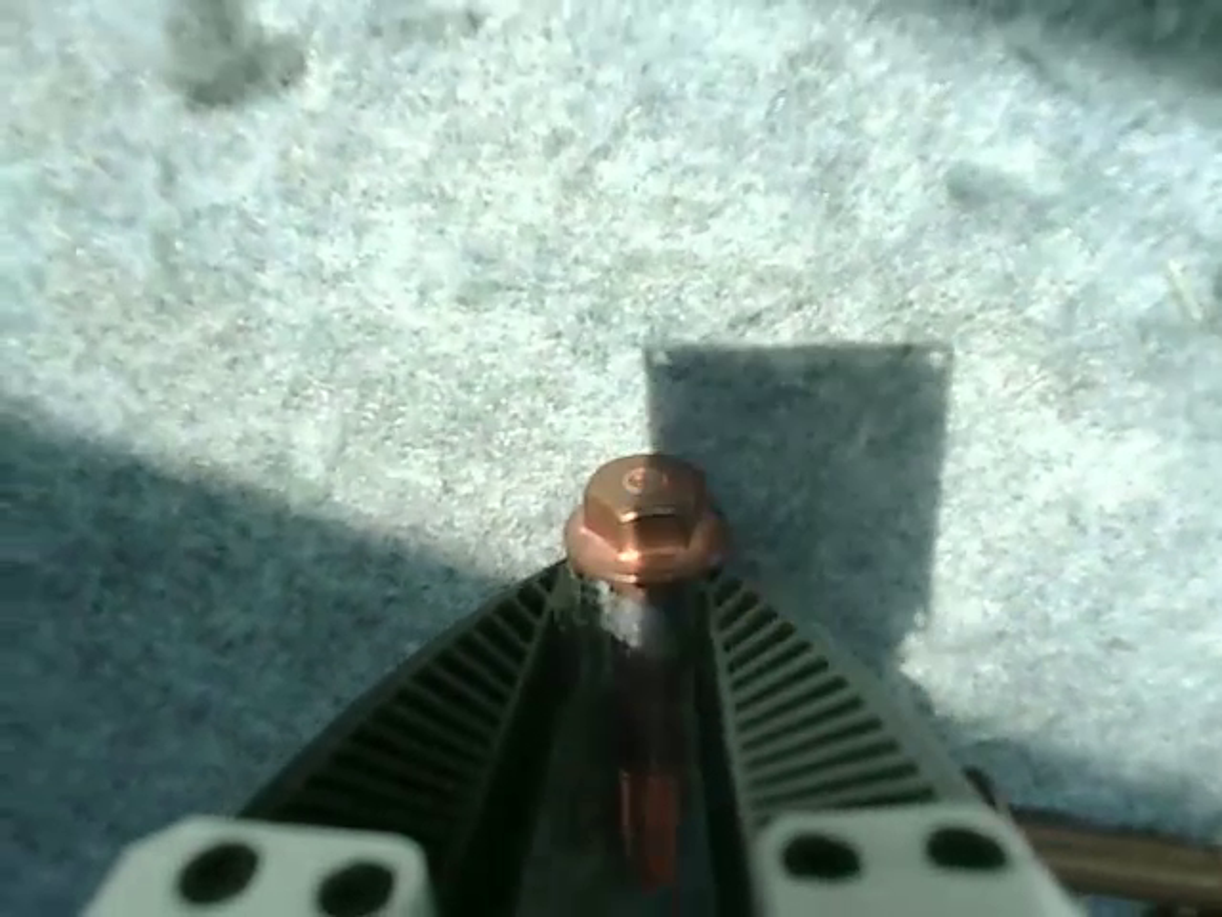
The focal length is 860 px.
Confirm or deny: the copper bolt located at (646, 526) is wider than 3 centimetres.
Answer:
No
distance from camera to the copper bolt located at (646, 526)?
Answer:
10.2 centimetres
